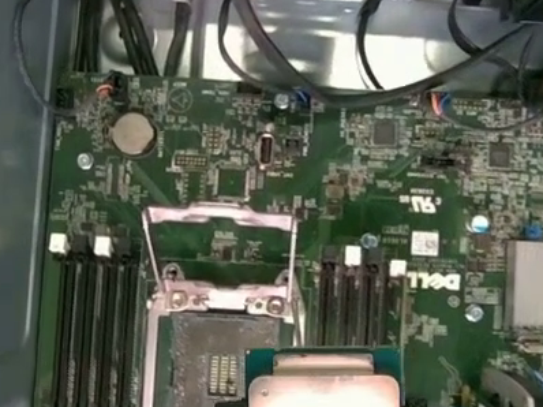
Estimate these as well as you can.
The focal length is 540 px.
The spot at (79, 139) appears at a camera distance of 0.269 m.
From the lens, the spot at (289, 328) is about 0.261 m away.
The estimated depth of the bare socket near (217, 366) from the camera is 0.260 m.
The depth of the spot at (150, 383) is 0.260 m.
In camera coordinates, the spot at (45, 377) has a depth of 0.263 m.
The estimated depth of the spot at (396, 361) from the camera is 0.154 m.
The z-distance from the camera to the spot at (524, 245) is 0.251 m.
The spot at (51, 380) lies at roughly 0.263 m from the camera.
